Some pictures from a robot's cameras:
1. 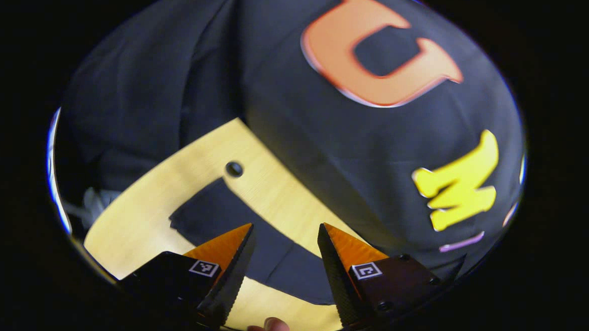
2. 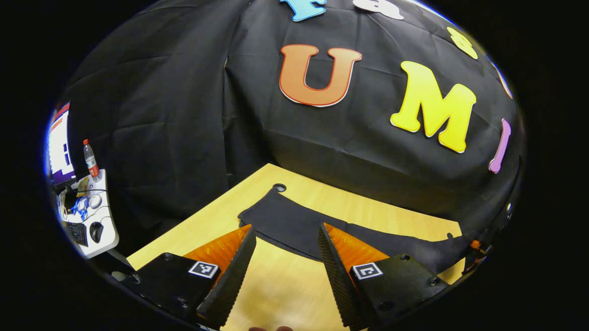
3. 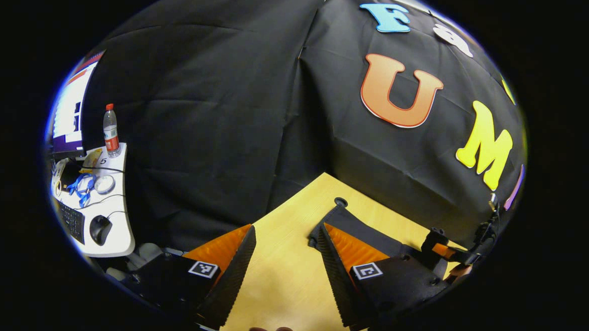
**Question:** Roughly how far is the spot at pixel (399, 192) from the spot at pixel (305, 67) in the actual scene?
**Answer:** 686 millimetres.

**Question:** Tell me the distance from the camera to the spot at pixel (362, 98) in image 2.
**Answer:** 450 millimetres.

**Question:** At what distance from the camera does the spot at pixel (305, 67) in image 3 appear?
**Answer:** 552 millimetres.

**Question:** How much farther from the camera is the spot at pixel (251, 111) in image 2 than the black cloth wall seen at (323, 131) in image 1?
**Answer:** 277 millimetres.

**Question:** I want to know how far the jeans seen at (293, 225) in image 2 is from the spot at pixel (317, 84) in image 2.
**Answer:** 535 millimetres.

